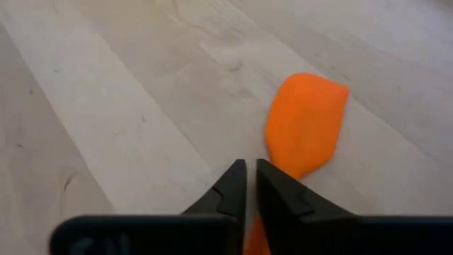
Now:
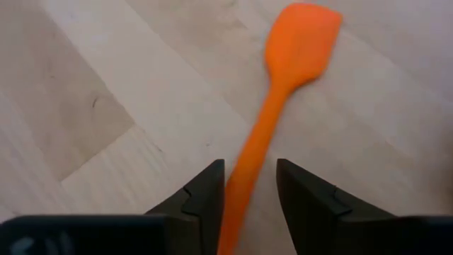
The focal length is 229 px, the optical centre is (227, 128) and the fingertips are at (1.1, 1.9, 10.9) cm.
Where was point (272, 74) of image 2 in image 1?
[275, 159]
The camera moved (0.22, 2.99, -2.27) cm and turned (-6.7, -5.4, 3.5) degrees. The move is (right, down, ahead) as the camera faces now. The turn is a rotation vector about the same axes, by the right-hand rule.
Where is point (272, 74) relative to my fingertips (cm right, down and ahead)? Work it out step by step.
Match in image 1: (275, 159)
Lens distortion: small
Corrected for the turn = (275, 159) rotated by (6.7, 5.4, -3.5) degrees = (299, 129)
Shift in y = 129 - 74 = 55 px
Pixels from centre = 129 - 128 = 1 px
Depth = (focal length · move down - pixels from centre · move ahead) / shift = (229 · 2.99 - 1 · (-2.27)) / 55 = (684.71 - (-2.27)) / 55 = 686.98 / 55 = 12.5 cm
Right of the camera = (x - centre x) · depth / focal length = (272 - 227) · 12.5 / 229 = 2.5 cm
Down from the camera = (y - centre y) · depth / focal length = (74 - 128) · 12.5 / 229 = -2.9 cm
From the fingertips = (right, down, depth) - fingertips = (2.5, -2.9, 12.5) - (1.1, 1.9, 10.9) = (1.4, -4.8, 1.6) cm
Between the fingers? no
